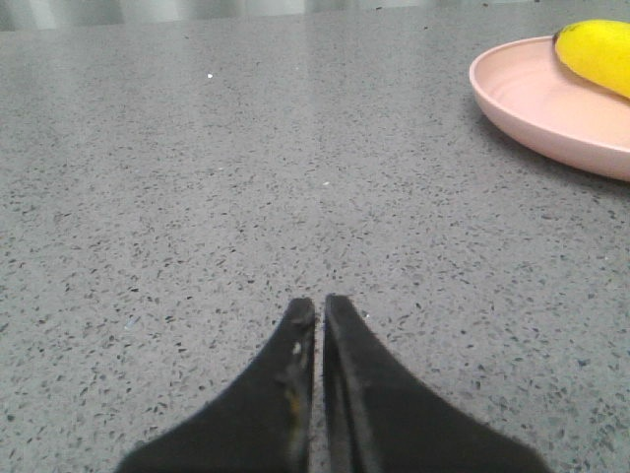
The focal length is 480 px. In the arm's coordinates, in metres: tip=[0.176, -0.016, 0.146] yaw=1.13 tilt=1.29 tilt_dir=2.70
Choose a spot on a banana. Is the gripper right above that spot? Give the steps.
Banana: at (600, 50)
Where the gripper would land: (312, 445)
Error right in the picture ≈ 0.190 m
Error up in the picture ≈ 0.250 m
Picture right, in the arm's axes = (cos(yaw), sin(yaw)) = (cos(1.13), sin(1.13)) = (0.427, 0.904)
Picture up, in the arm's axes = (-sin(yaw), cos(yaw)) = (-0.904, 0.427)
Move = error right × picture right + error up × picture up = 0.190 × (0.427, 0.904) + 0.250 × (-0.904, 0.427) = (-0.145, 0.279) m
Goal = tip + move = (0.176, -0.016) + (-0.145, 0.279) = (0.031, 0.263) m
Length of the move = √((-0.145)² + 0.279²) = 0.314 m
Lined up (within 0.02 m)? 0.314 ≥ 0.02, so no
